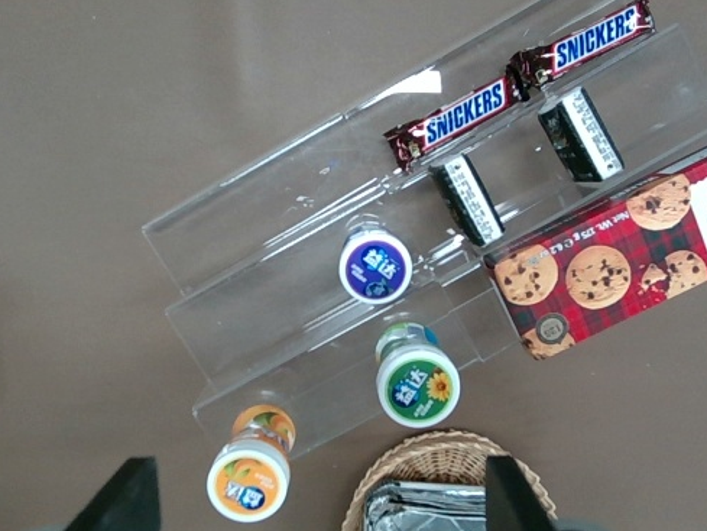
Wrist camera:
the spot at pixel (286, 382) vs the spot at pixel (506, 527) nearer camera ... the spot at pixel (506, 527)
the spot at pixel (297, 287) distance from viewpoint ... 584 mm
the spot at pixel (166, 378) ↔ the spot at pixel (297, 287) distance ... 171 mm
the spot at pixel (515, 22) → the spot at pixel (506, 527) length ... 523 mm
